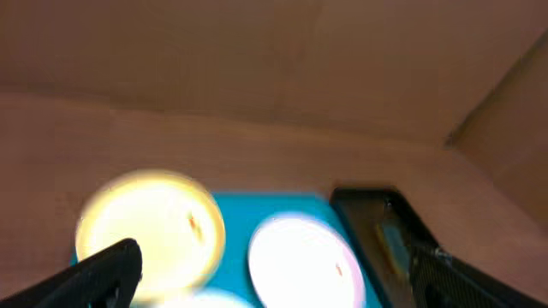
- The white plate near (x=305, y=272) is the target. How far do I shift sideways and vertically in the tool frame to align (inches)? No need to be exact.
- It's 2 in to the right and 11 in down.
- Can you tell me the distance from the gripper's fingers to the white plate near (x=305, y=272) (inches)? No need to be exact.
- Something like 14 in.
